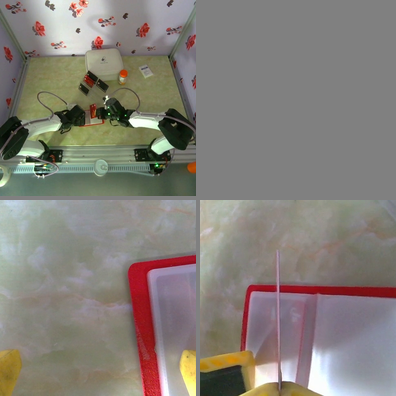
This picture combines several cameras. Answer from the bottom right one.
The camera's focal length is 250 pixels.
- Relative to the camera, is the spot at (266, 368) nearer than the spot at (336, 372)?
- No.
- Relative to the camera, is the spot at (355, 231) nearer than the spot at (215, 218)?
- Yes.
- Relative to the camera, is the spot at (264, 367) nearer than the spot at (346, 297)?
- No.
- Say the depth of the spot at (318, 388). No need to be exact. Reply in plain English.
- I'd estimate 17cm.
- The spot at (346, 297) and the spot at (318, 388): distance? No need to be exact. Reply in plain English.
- 6cm or so.
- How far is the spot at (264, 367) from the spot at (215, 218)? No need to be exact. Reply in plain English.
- roughly 18cm
